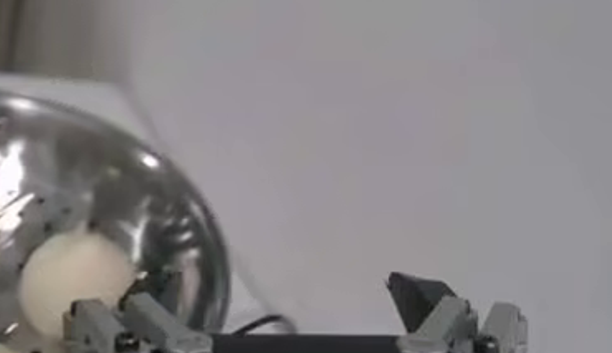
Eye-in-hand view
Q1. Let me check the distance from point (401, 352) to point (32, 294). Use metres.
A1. 0.26 metres.

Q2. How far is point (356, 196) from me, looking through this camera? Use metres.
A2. 0.56 metres.

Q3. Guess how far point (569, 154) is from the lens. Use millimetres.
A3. 389 millimetres.

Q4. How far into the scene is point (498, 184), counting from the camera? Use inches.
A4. 17 inches.

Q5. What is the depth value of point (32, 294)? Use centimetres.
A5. 33 centimetres.

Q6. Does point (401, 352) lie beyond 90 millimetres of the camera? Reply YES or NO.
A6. YES.

